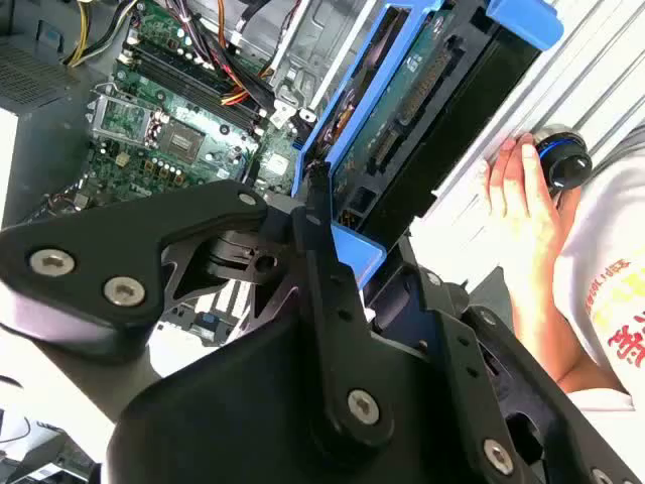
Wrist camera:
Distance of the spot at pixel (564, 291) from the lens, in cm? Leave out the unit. 60.7
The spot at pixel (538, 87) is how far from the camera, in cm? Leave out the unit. 43.7
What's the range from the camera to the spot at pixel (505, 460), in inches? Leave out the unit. 2.6
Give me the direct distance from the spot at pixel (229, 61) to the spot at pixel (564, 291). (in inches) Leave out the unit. 22.5
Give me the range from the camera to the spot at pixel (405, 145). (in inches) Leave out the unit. 4.6
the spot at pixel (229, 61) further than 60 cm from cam No.
